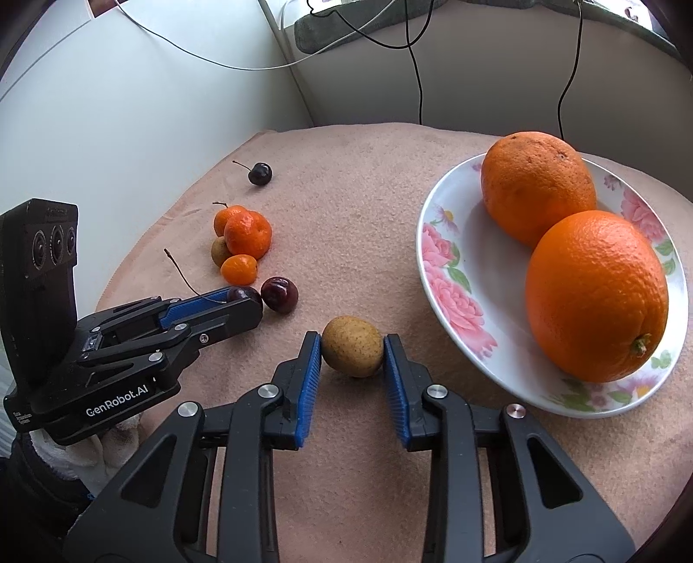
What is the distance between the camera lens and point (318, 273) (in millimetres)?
179

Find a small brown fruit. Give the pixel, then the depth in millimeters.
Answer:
(352, 352), 107 millimeters

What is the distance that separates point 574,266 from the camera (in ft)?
0.207

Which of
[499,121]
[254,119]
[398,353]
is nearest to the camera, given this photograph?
[398,353]

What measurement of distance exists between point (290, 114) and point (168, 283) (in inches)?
16.86

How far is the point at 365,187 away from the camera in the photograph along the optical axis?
223 millimetres

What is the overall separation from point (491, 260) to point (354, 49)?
16.74 inches

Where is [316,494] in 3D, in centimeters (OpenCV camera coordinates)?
(-1.5, 10.3, 9.2)

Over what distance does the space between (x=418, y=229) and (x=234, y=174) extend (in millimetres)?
316

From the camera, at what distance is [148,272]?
261 mm

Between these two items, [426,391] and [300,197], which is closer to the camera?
[426,391]

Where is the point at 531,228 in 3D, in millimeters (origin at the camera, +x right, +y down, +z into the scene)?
(89, -22, 107)

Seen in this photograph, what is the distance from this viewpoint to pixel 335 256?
18.4 cm

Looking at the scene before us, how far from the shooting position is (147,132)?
266 mm

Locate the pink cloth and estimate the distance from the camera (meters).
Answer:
(347, 208), 0.212 meters

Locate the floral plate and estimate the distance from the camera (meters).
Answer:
(451, 286), 0.116 meters

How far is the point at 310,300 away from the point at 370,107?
41.4 cm

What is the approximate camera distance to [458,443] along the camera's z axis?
54mm

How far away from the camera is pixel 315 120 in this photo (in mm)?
522

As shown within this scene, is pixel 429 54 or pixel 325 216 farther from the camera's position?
pixel 429 54
